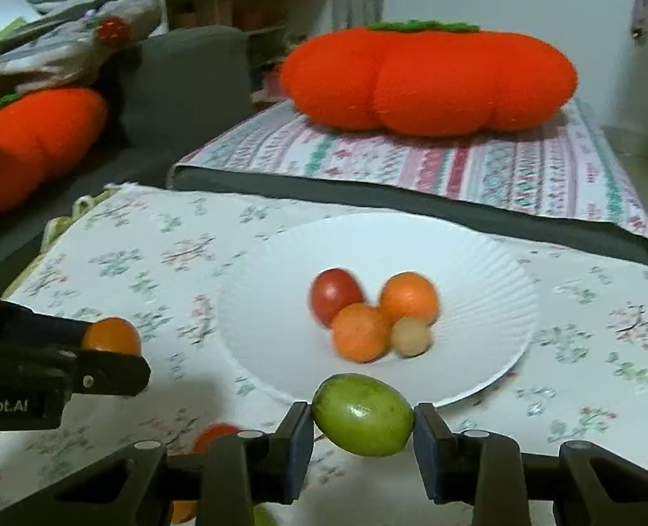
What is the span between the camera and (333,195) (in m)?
0.48

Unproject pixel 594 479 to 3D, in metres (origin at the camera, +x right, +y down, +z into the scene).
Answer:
(0.046, 0.037, 0.065)

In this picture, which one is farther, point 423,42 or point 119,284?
point 423,42

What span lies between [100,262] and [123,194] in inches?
4.42

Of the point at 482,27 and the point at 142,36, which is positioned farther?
the point at 482,27

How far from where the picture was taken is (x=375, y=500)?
0.707ft

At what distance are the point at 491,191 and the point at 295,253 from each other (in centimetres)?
20.1

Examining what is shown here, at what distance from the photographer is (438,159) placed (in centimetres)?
46.0

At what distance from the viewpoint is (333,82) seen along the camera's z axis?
0.47 meters

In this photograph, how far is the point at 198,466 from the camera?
8.5 centimetres

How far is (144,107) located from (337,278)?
1.578ft

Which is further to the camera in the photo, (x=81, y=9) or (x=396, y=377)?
(x=81, y=9)

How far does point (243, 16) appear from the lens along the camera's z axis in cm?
167.8

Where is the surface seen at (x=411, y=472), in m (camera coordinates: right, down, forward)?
(0.046, 0.111, 0.228)

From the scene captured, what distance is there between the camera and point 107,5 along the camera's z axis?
61.5 centimetres

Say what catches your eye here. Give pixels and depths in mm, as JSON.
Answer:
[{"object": "white paper plate", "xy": [480, 268], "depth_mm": 328}, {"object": "green fruit", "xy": [365, 415], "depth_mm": 129}]

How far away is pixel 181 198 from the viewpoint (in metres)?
0.49

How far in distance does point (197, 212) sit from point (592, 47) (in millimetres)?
1726
